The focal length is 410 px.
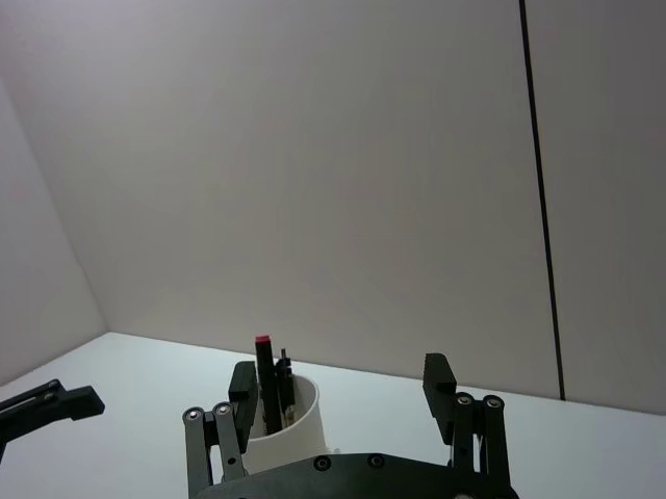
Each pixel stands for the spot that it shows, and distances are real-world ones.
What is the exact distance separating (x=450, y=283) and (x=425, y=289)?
0.03 m

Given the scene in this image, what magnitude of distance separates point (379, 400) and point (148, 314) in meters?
0.55

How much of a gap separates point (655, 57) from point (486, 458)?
0.32 metres

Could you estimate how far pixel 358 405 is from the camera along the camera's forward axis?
19.76 inches

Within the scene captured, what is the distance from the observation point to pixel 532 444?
384 mm

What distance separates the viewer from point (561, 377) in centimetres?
42.0

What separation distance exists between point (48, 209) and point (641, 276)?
3.160 feet

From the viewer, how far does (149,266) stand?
0.77 m

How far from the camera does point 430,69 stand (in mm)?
381

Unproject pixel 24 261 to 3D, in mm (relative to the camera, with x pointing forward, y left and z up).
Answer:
(784, 589, -22)

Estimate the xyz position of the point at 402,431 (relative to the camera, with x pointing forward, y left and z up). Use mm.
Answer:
(443, -79, -198)

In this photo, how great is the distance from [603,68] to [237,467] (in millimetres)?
368

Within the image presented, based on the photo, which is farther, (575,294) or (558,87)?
(575,294)

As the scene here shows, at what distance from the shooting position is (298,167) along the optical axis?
0.51 m

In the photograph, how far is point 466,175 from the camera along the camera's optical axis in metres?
0.40

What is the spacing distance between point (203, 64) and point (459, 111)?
13.26 inches

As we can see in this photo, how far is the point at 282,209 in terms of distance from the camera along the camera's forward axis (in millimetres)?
545

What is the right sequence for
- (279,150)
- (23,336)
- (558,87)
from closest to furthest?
(558,87)
(279,150)
(23,336)

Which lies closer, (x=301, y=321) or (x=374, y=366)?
(x=374, y=366)

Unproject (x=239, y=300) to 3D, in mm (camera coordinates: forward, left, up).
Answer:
(664, 145, -82)

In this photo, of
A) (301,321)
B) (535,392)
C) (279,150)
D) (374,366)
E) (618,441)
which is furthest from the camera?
(301,321)

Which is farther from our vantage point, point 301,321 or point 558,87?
point 301,321

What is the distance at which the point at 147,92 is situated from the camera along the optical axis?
0.60 meters
